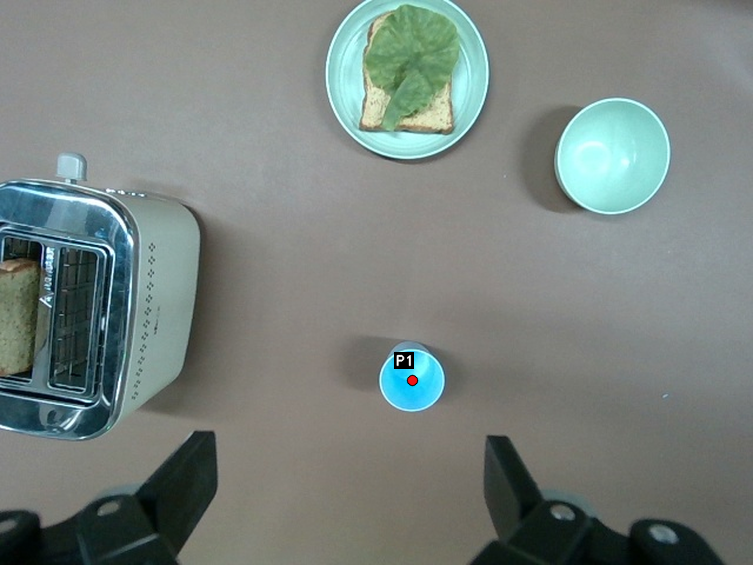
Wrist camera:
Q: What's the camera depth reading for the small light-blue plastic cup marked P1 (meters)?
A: That's 0.607 m.
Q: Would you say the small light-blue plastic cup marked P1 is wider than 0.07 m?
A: Yes.
